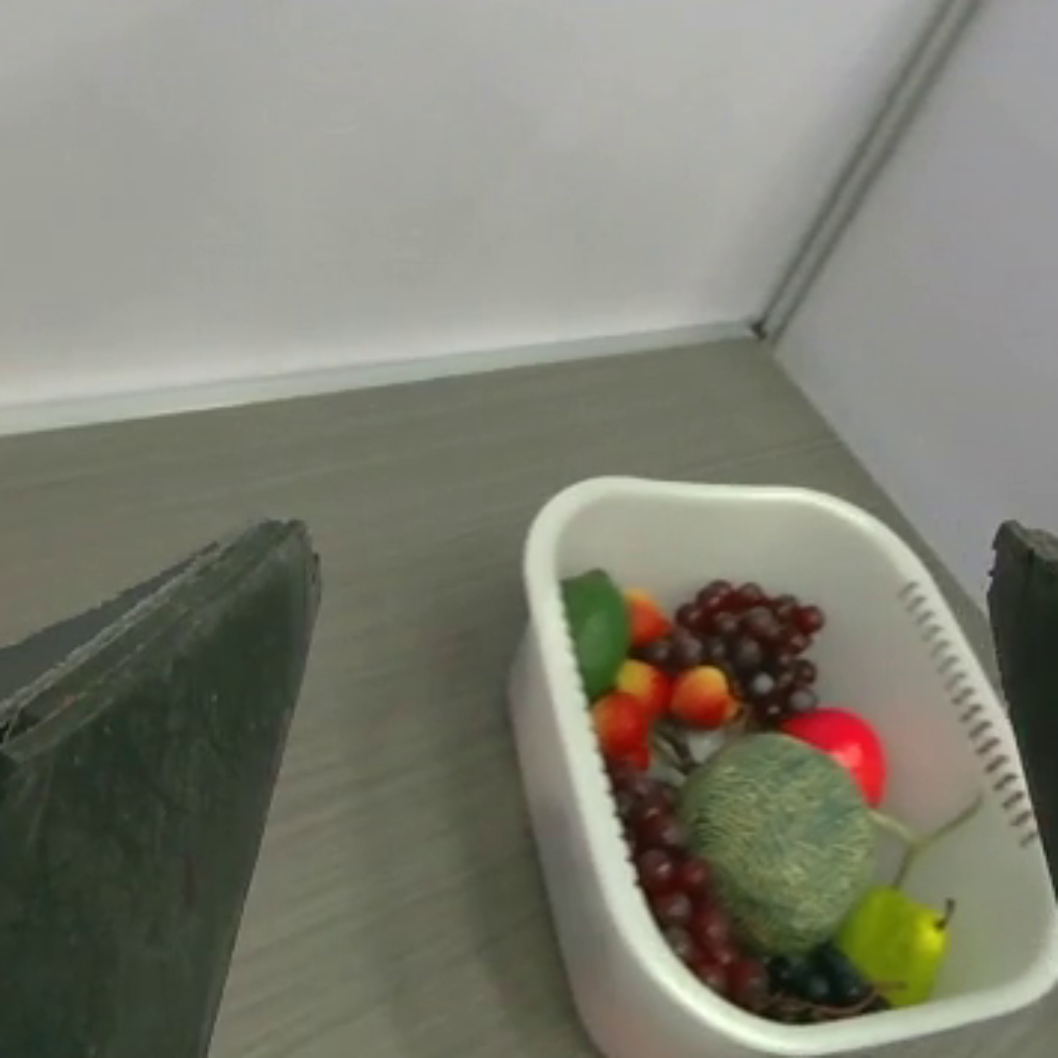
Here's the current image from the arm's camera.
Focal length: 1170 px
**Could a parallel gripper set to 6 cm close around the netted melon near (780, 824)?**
no

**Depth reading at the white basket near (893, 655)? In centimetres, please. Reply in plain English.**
Somewhere near 78.4 cm.

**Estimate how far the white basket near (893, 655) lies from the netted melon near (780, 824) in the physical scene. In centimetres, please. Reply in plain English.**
Approximately 18.6 cm.

